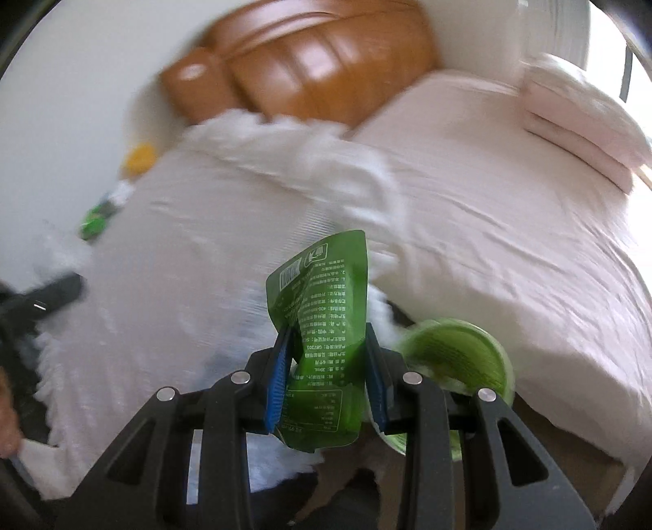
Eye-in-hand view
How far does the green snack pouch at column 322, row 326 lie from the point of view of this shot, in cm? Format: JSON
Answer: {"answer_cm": 10.0}
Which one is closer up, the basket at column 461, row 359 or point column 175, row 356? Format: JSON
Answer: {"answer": "point column 175, row 356"}
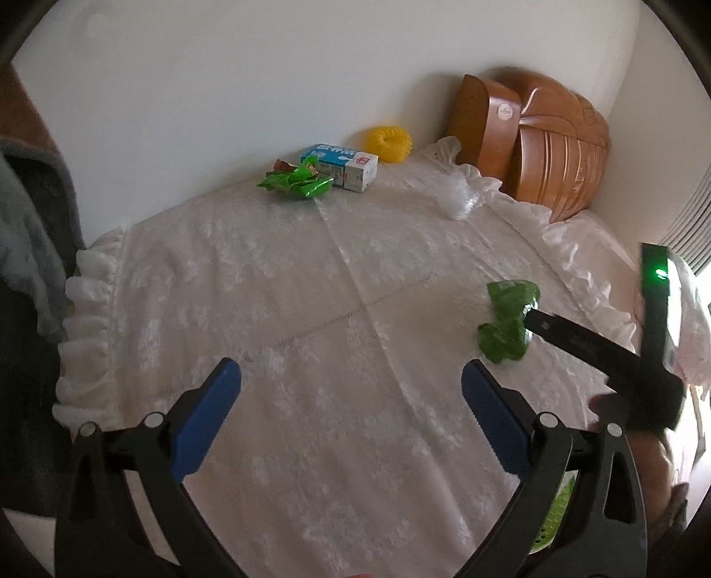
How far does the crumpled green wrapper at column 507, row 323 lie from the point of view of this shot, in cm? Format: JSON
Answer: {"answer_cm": 24.1}
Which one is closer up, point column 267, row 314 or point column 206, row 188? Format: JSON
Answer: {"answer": "point column 267, row 314"}
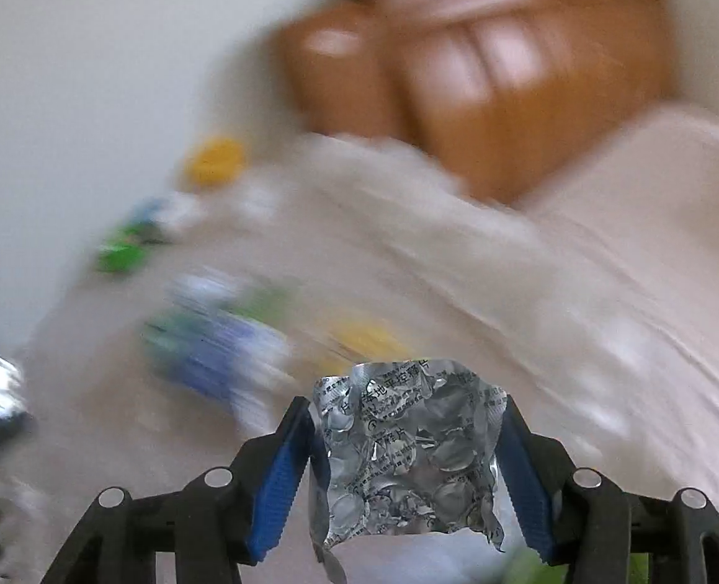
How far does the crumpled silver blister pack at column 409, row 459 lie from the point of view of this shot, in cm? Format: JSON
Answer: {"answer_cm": 10.0}
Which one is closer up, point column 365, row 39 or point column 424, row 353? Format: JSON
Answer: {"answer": "point column 424, row 353"}
